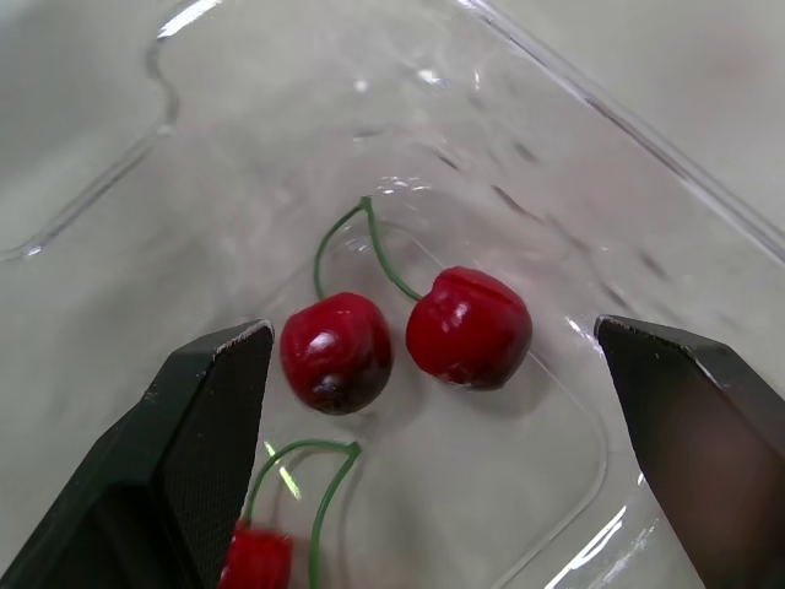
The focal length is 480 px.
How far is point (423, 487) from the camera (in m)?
0.13
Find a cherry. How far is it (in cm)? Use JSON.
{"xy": [470, 328], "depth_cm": 11.3}
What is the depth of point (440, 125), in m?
0.15
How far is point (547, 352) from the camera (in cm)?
13.1
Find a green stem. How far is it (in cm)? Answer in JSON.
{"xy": [366, 205], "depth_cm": 14.8}
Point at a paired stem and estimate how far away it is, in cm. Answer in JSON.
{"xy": [352, 448], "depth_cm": 13.3}
